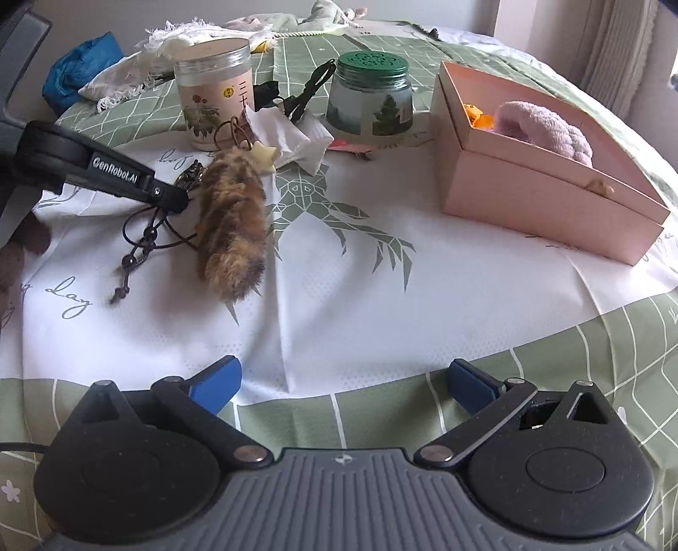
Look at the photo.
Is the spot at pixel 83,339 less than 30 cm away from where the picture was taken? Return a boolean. true
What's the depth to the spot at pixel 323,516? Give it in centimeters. 4.1
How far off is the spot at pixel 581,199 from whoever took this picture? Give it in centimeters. 16.7
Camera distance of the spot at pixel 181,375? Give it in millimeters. 136
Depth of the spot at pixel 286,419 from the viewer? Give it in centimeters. 13.0
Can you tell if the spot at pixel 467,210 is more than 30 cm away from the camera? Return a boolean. false
